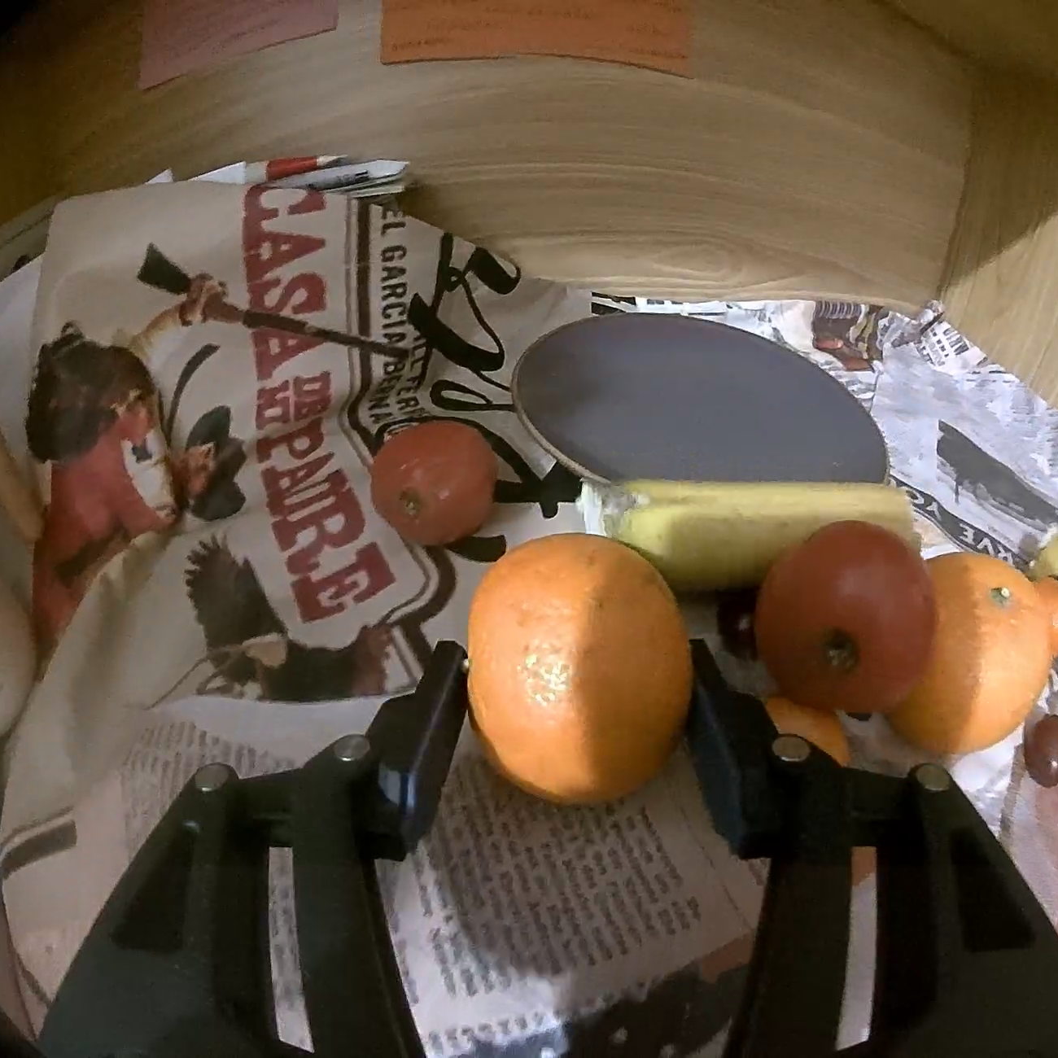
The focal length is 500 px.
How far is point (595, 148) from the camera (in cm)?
26.3
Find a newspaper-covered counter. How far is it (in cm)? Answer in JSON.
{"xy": [573, 880], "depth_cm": 9.7}
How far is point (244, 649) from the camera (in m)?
0.136
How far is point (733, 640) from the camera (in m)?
0.155
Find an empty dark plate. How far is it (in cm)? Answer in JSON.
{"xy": [695, 400], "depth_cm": 26.0}
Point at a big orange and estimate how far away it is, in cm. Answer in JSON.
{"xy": [579, 668], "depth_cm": 8.8}
